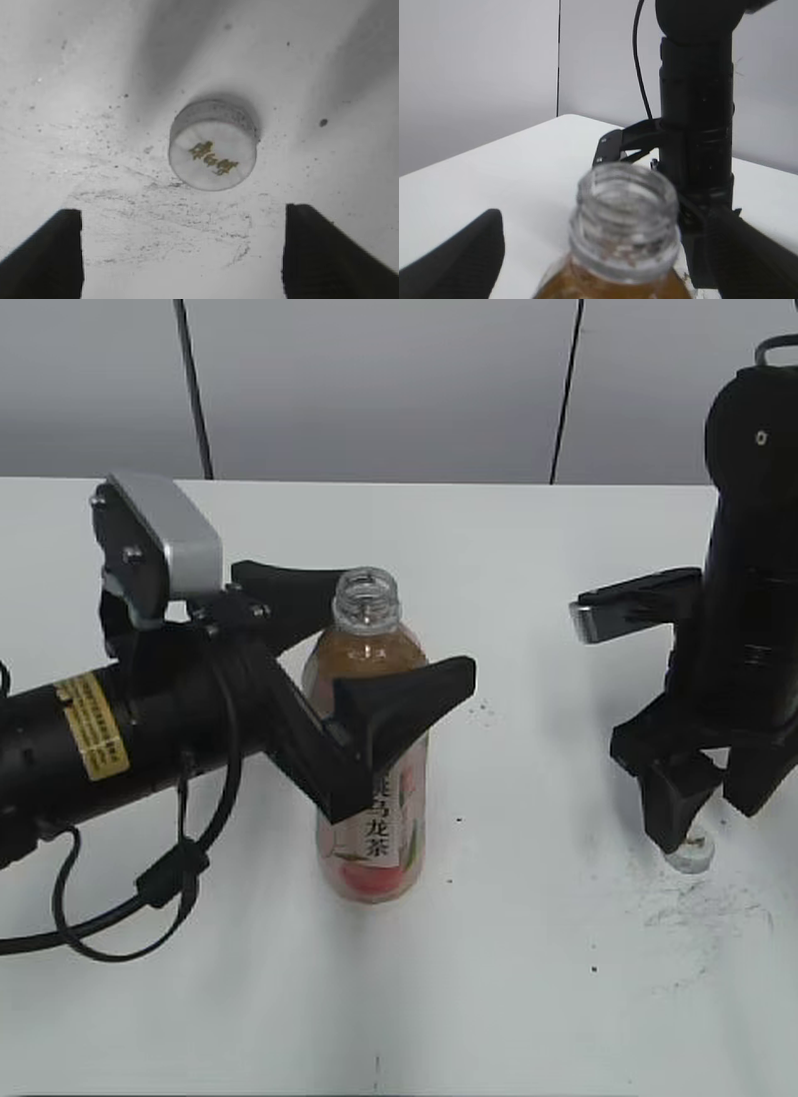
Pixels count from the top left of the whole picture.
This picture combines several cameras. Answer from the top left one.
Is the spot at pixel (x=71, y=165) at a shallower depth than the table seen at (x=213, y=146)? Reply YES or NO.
NO
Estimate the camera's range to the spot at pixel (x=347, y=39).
12.7 centimeters
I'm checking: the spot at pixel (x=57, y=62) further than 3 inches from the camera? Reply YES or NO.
YES
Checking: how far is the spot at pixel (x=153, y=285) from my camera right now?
19.4 centimeters
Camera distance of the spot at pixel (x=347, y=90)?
13.6 centimeters
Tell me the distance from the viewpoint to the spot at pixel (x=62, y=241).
10.0 centimeters
